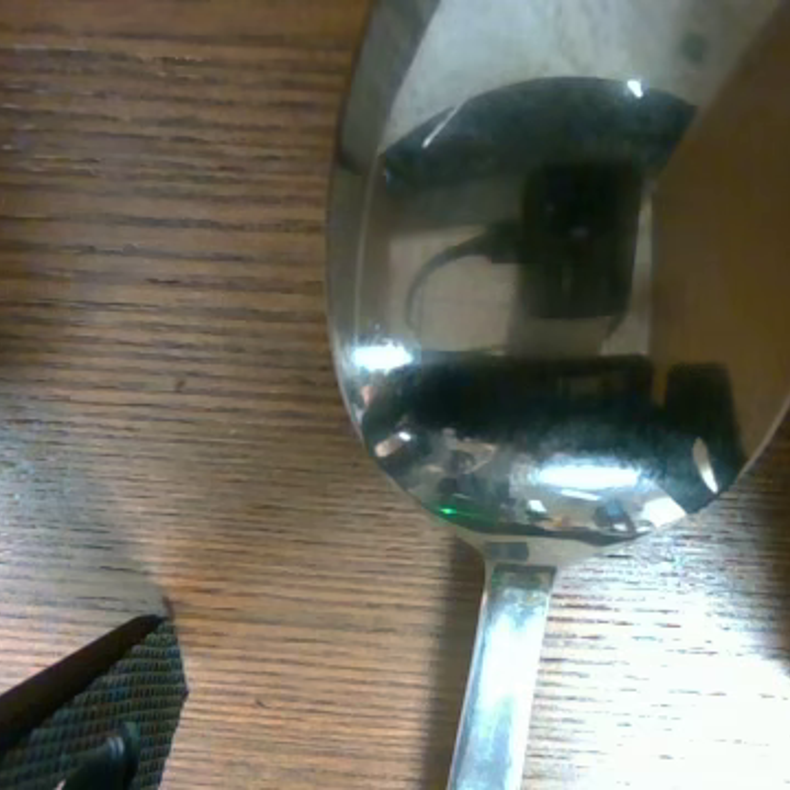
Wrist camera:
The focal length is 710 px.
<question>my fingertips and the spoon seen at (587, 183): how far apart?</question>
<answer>63 mm in a straight line.</answer>
